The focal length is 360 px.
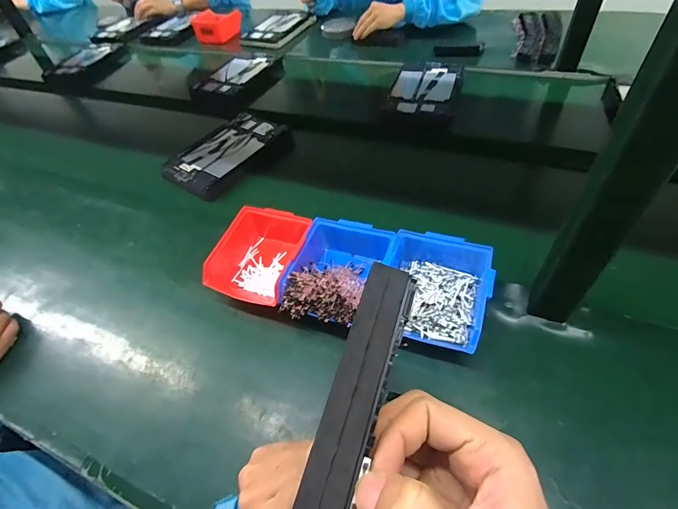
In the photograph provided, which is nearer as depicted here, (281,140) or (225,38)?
(281,140)

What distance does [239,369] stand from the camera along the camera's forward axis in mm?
456

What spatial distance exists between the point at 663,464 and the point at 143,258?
2.318 ft

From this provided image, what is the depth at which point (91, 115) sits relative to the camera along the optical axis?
1592 millimetres

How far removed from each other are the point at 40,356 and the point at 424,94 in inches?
33.29

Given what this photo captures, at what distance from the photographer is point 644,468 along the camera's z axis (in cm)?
34.4

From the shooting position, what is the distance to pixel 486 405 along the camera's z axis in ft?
1.310

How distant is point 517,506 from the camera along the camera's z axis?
0.504 ft

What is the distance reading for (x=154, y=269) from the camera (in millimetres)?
582

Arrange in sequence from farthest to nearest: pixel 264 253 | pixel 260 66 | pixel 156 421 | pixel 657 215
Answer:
pixel 260 66
pixel 657 215
pixel 264 253
pixel 156 421

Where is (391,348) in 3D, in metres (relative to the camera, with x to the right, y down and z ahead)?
(0.027, 0.047, 0.183)

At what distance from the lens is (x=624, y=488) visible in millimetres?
336

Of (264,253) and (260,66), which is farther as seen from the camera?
(260,66)

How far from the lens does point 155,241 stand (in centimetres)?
61.3

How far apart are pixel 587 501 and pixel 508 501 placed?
0.872 ft

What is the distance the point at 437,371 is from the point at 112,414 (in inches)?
15.37

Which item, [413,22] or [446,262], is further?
[413,22]

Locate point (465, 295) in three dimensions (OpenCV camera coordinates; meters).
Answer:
(0.160, 0.052, 0.460)

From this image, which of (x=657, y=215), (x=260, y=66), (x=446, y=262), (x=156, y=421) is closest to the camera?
(x=156, y=421)

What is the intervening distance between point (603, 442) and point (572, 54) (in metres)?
0.815

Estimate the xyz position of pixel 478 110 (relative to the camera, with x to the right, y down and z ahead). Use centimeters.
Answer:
(36.0, -36.9, 93.2)

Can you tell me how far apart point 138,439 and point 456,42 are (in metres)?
1.210

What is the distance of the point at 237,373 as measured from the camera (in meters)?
0.453
